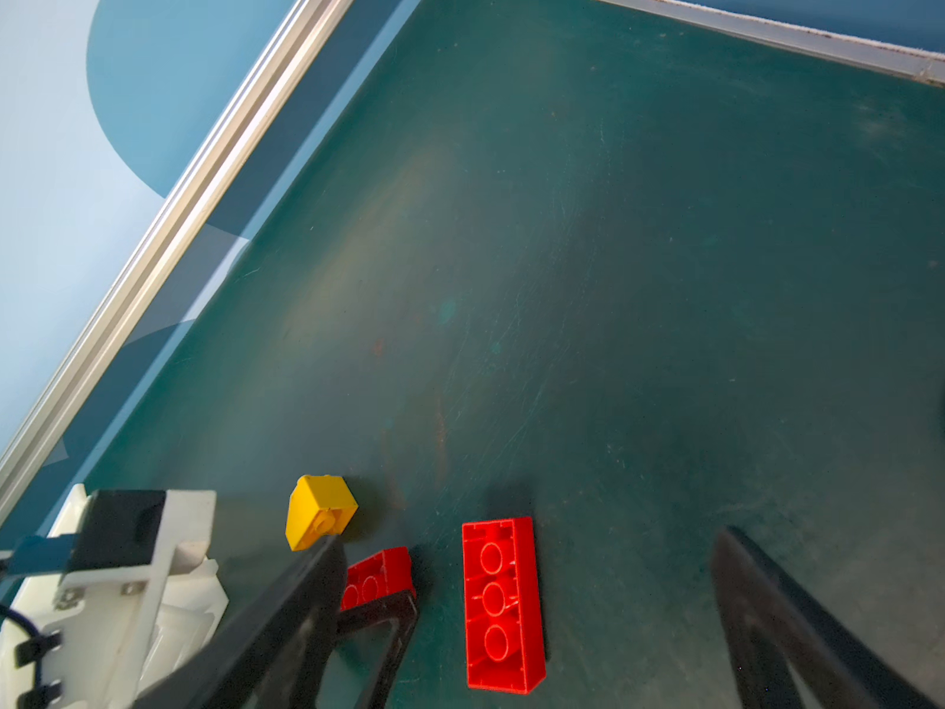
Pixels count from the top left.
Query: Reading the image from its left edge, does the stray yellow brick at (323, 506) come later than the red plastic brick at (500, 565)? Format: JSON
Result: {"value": "no"}
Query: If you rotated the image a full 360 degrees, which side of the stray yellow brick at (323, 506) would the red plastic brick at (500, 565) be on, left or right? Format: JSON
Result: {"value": "right"}
